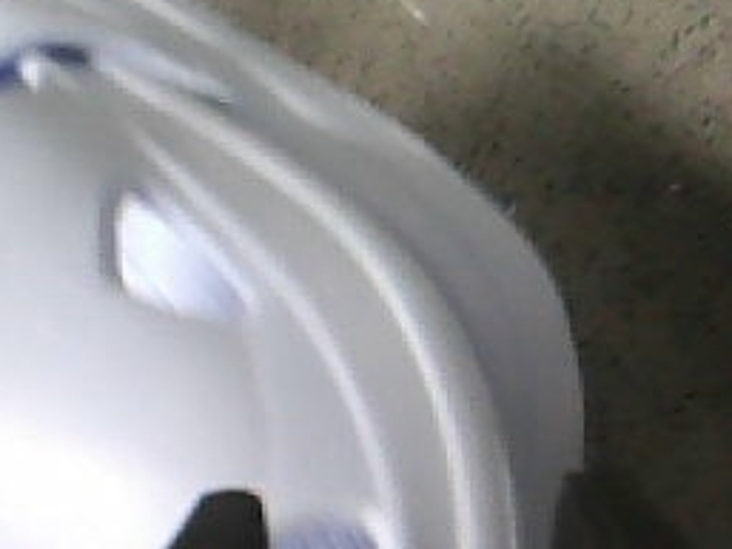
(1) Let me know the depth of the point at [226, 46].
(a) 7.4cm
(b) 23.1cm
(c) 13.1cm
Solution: b
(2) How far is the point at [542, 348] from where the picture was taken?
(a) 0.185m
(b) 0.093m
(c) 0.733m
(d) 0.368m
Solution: a
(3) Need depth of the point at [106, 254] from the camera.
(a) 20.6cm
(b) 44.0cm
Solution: a
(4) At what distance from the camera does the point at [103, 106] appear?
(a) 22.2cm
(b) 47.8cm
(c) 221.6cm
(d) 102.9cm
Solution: a
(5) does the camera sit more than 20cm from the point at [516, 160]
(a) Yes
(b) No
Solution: a
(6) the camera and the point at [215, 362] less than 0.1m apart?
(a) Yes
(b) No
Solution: b
